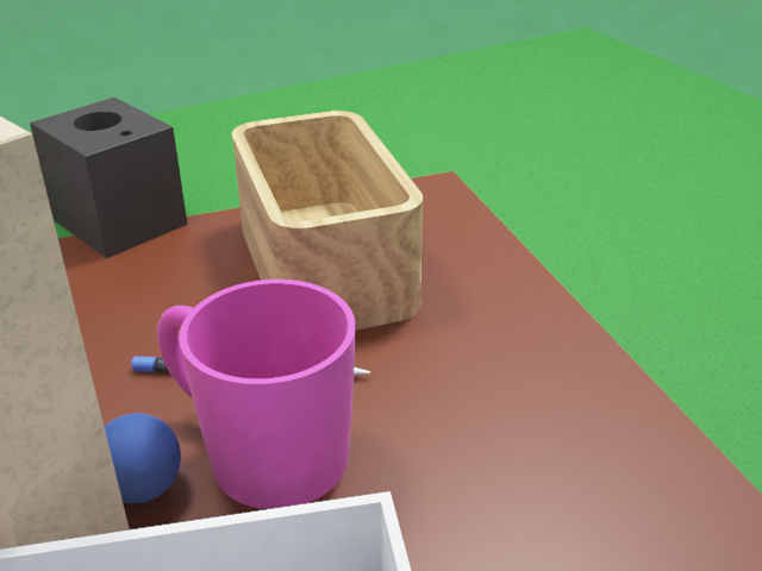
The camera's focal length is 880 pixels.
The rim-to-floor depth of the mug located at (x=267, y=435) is 73 millimetres.
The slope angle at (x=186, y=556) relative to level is 90°.
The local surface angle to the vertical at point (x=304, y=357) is 4°.
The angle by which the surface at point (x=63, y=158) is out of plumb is 0°.
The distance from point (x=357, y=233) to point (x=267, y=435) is 145 millimetres.
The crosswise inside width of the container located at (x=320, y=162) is 72 millimetres.
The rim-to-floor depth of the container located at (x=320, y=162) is 66 millimetres.
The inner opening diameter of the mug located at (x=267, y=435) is 69 millimetres.
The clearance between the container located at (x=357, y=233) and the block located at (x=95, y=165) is 40 millimetres.
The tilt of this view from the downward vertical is 56°.
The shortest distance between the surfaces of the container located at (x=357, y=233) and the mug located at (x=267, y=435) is 57 millimetres.
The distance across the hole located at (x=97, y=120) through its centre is 32 millimetres.
